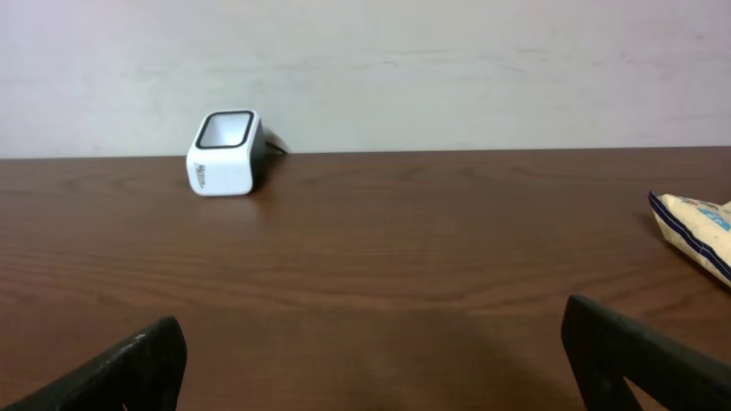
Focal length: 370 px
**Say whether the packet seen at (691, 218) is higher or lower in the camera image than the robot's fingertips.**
higher

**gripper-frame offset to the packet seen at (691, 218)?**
right by 29.4 cm, down by 7.8 cm, forward by 22.5 cm

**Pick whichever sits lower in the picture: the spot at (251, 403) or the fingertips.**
the spot at (251, 403)

